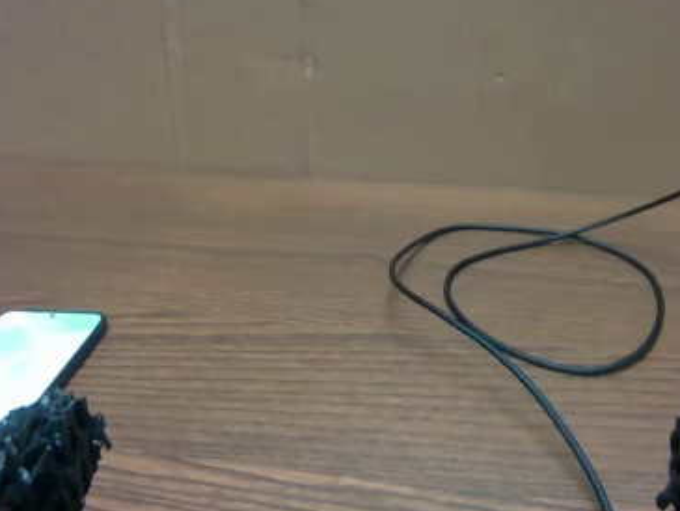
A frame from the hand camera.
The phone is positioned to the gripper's left.
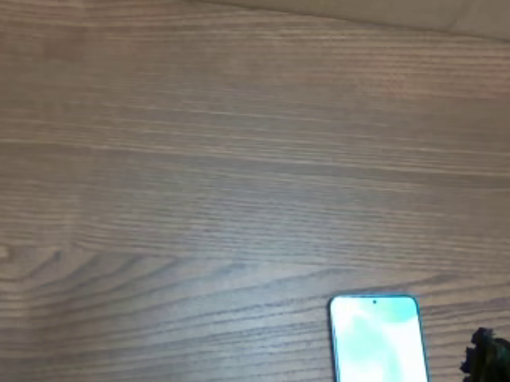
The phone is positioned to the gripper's right.
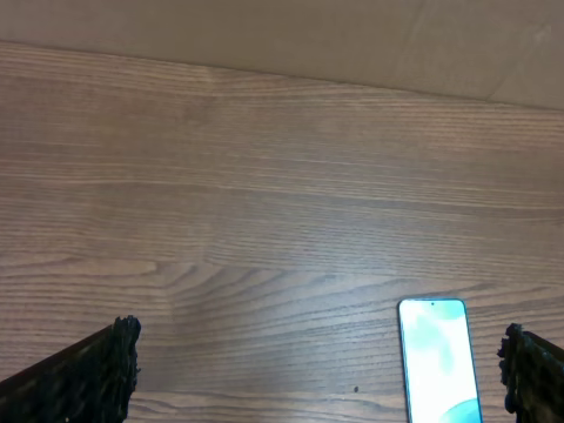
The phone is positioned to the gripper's right.
